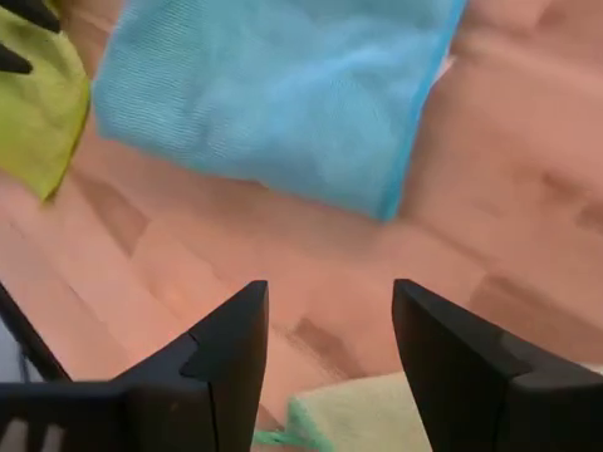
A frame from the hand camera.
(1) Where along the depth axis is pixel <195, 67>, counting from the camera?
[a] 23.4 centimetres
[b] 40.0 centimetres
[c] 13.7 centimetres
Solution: [a]
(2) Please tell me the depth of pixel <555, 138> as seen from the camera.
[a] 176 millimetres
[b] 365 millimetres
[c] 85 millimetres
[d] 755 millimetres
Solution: [a]
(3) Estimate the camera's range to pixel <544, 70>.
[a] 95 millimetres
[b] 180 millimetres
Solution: [b]
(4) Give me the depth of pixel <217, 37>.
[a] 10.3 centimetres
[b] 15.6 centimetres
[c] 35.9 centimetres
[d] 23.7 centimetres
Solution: [d]
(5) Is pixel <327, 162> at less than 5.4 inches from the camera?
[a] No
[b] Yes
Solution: [a]
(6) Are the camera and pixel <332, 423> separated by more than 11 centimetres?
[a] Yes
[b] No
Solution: [a]
